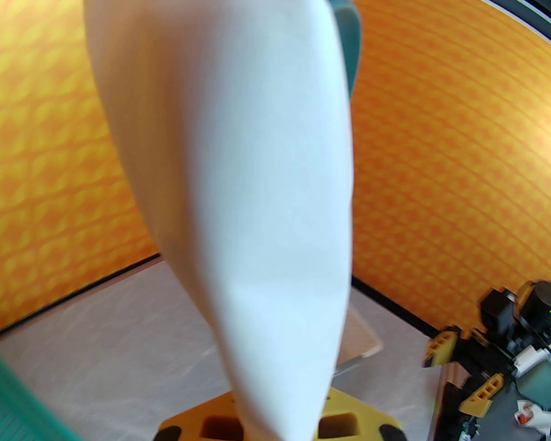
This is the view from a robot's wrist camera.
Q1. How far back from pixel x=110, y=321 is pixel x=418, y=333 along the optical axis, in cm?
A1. 27.6

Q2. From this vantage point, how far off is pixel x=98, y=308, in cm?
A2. 47.8

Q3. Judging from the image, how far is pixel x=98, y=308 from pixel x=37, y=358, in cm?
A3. 16.7

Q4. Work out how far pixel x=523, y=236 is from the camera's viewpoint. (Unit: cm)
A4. 60.3

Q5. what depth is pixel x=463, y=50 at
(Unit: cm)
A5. 56.5

